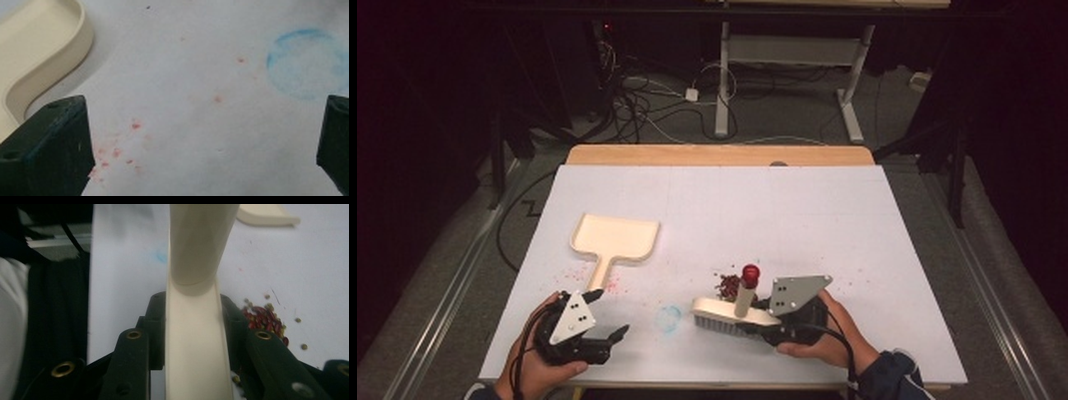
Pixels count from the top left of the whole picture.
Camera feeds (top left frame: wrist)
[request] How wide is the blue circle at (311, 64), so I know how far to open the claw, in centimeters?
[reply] 4.1 centimeters
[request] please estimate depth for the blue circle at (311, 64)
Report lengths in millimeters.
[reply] 171 millimeters
